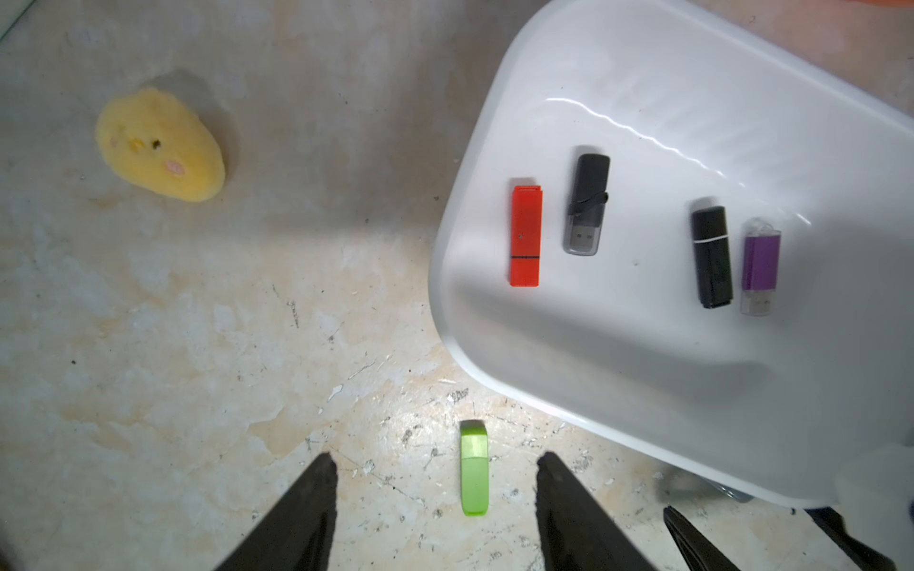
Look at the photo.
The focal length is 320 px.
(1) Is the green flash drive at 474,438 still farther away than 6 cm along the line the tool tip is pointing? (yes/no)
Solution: yes
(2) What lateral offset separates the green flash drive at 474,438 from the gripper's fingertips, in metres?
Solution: 0.017 right
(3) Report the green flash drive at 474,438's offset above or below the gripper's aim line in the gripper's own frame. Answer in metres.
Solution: 0.091 down
